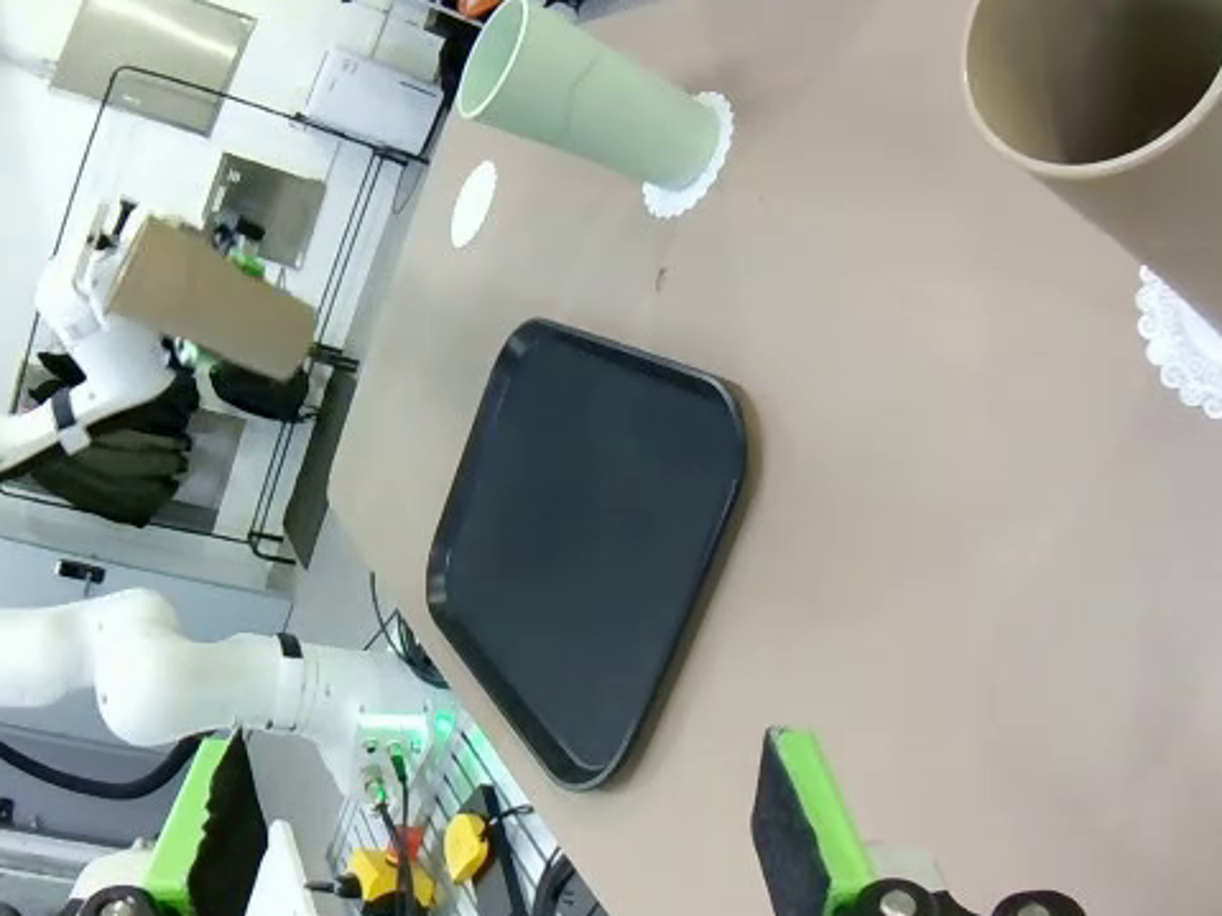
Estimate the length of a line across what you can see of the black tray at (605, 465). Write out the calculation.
Physical size ≈ 26.6 cm
Edges: (513, 724), (644, 354)
Apparent size = √((644 - 513)² + (724 - 354)²) = 393 px
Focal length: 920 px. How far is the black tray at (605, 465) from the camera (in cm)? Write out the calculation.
Depth = focal length · physical size / apparent size = 920 · 26.6 / 393 = 62.3 cm
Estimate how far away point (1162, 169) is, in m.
0.153
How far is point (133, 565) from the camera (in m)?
4.206
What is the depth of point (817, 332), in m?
0.459
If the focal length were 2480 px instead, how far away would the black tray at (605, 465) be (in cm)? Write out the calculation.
Depth = focal length · physical size / apparent size = 2480 · 26.6 / 393 = 167.9 cm
